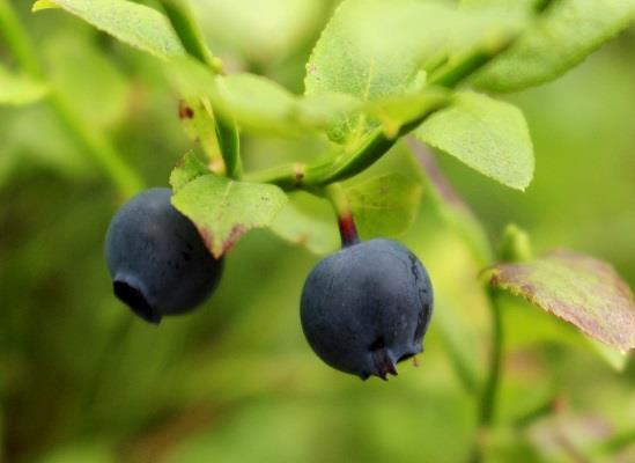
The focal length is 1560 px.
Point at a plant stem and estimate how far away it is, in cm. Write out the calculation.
Position in the image: (493, 364)
Edge pixels: (488, 426), (495, 289)
Size in pixels = √((495 - 488)² + (426 - 289)²) = 137 px
Actual size ≈ 1.1 cm
Distance = focal length · actual size / size in pixels = 1560 · 1.1 / 137 = 12.5 cm
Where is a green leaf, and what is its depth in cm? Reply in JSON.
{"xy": [258, 100], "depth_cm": 7.6}
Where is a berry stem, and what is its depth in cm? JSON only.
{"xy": [342, 214], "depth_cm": 9.4}
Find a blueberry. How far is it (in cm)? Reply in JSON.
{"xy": [367, 307], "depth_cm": 8.7}
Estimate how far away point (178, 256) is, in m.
0.092
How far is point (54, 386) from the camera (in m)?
0.147
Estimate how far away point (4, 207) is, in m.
0.148
